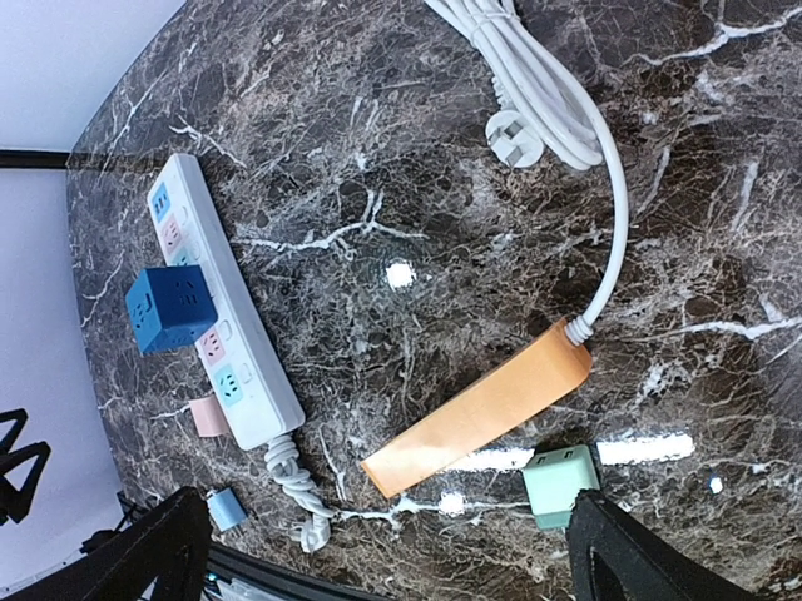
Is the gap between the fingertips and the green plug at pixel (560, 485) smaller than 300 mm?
Yes.

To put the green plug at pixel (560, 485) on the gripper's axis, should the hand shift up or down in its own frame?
Down.

